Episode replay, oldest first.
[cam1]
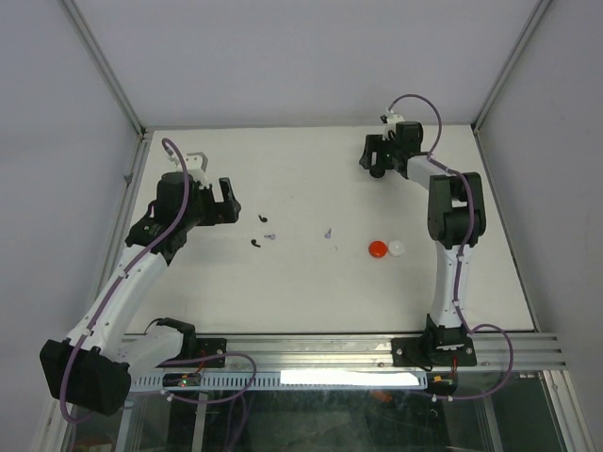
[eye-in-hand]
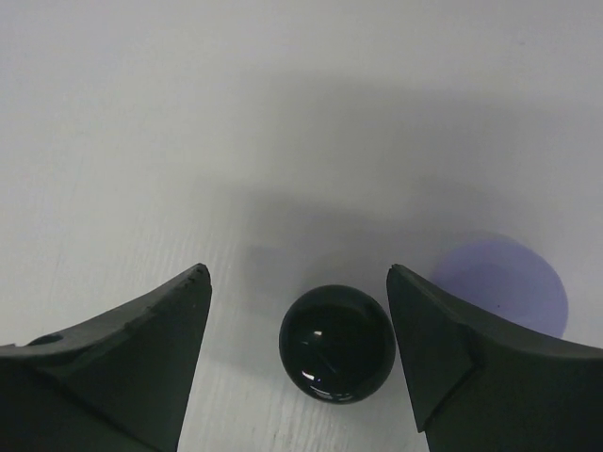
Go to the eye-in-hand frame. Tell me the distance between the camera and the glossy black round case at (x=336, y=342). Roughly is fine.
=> about 6 in
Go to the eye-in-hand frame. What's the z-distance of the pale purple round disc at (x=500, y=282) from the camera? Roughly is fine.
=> about 5 in
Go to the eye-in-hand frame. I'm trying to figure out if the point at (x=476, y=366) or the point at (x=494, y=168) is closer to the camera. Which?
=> the point at (x=476, y=366)
